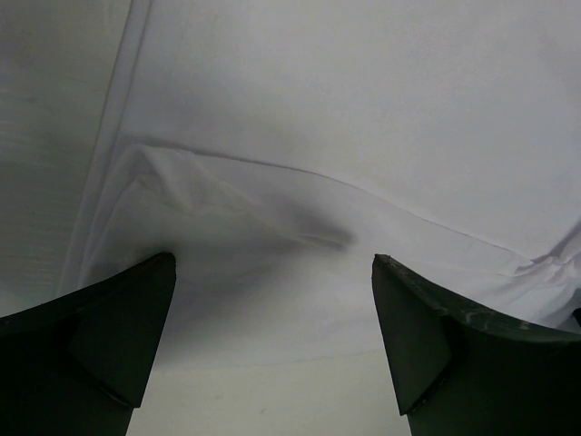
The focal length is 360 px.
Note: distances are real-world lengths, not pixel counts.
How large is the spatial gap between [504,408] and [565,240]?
0.32 meters

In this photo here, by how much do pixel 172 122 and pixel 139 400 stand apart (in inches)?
3.72

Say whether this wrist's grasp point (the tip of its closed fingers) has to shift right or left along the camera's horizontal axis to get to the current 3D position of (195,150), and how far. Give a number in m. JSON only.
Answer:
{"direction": "left", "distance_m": 0.027}

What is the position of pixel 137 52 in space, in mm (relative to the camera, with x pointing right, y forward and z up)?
(-44, 107, 51)

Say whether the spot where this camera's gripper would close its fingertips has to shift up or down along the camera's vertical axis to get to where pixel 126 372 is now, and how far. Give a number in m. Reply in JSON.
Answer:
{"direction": "down", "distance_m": 0.029}

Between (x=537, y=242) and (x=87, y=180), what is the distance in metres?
0.32

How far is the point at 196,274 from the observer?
16.0 centimetres

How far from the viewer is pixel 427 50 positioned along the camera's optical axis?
0.15 m

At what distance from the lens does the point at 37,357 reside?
70mm

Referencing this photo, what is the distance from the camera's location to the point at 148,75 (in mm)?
111

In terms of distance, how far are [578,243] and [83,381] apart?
15.54 inches

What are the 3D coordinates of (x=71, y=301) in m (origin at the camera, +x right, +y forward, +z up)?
(-0.056, 0.093, -0.021)

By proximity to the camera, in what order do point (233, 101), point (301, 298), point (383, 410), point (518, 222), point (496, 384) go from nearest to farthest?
point (496, 384)
point (233, 101)
point (301, 298)
point (518, 222)
point (383, 410)

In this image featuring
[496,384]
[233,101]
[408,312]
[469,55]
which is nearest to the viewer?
[496,384]

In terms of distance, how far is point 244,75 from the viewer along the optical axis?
123 mm

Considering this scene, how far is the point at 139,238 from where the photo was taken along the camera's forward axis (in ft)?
0.46

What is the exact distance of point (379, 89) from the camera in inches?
5.83

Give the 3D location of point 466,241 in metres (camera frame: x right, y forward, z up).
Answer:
(0.122, 0.236, -0.013)

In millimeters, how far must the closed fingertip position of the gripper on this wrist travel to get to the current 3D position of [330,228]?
43

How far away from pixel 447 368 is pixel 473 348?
0.047 ft

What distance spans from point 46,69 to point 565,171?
0.30 m

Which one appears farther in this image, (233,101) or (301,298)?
(301,298)

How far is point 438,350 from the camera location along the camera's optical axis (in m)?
0.08

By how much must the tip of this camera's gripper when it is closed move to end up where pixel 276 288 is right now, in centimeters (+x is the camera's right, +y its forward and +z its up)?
(0.2, 3.6, -1.8)

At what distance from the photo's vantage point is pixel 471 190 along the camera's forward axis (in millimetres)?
210

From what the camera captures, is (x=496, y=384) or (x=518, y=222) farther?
(x=518, y=222)

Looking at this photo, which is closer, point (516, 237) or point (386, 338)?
point (386, 338)
